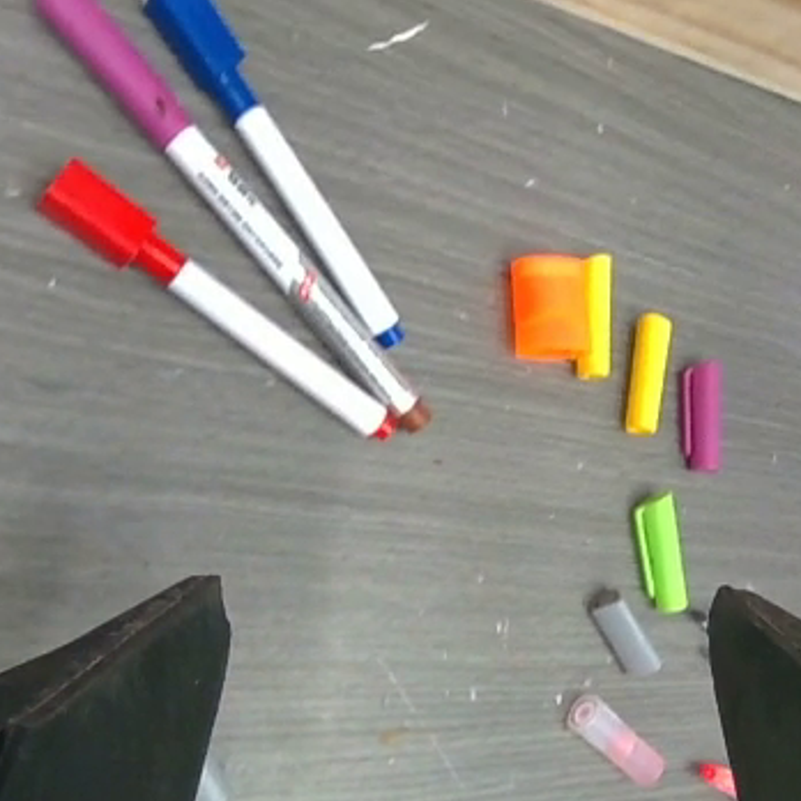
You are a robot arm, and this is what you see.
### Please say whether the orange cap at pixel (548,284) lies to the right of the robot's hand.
yes

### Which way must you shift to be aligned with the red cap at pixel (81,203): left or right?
left

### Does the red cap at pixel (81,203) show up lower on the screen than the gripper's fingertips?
no

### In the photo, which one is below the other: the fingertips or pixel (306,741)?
pixel (306,741)

